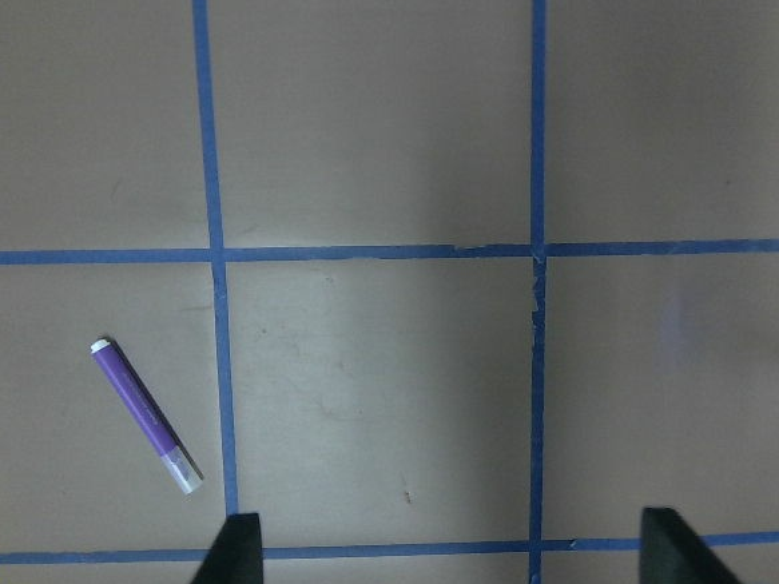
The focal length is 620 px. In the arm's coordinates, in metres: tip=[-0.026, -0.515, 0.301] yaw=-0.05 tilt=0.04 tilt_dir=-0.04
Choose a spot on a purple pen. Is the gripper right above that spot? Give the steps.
Purple pen: pixel (108, 358)
Spot straight below the gripper: (402, 331)
Gap right in the image ~ -0.220 m
Gap up in the image ~ -0.014 m
Image right, in the arm's axes = (cos(yaw), sin(yaw)) = (cos(-0.05), sin(-0.05)) = (0.999, -0.050)
Image up, in the arm's axes = (-sin(yaw), cos(yaw)) = (0.050, 0.999)
Move = gap right * image right + gap up * image up = -0.220 * (0.999, -0.050) + (-0.014) * (0.050, 0.999) = (-0.220, -0.003) m
Target = tip + move = (-0.026, -0.515) + (-0.220, -0.003) = (-0.246, -0.518) m
Distance to move = sqrt((-0.220)**2 + (-0.003)**2) = 0.220 m
Lined up (within 0.02 m)? 0.220 >= 0.02, so no
